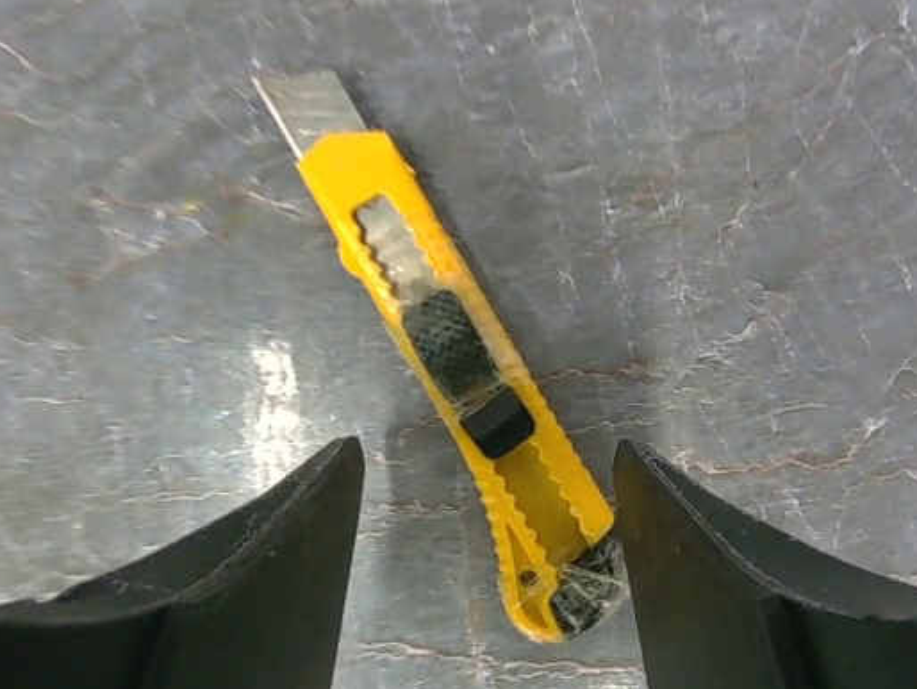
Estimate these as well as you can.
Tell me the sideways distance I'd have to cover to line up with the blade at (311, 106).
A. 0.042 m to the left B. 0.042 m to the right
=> A
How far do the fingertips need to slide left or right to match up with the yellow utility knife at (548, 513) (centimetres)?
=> 1.4 cm to the right
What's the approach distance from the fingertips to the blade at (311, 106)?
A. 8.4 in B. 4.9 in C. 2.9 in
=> C
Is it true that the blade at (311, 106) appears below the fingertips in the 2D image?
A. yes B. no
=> B
